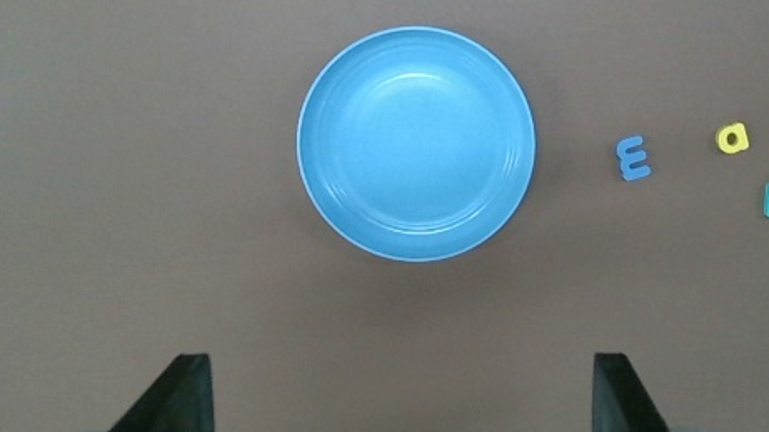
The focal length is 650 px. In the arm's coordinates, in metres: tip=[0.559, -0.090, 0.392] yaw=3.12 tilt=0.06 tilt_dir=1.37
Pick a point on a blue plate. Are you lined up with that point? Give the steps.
Blue plate: at (416, 142)
Spot straight below the gripper: (438, 129)
Gap right in the picture ≈ -0.020 m
Gap up in the picture ≈ -0.011 m
Picture right, in the arm's axes = (cos(yaw), sin(yaw)) = (cos(3.12), sin(3.12)) = (-1.000, 0.022)
Picture up, in the arm's axes = (-sin(yaw), cos(yaw)) = (-0.022, -1.000)
Move = gap right * picture right + gap up * picture up = -0.020 * (-1.000, 0.022) + (-0.011) * (-0.022, -1.000) = (0.020, 0.011) m
Goal = tip + move = (0.559, -0.090) + (0.020, 0.011) = (0.579, -0.079) m
Distance to move = sqrt(0.020^2 + 0.011^2) = 0.023 m
Lined up (within 0.02 m)? 0.023 >= 0.02, so no
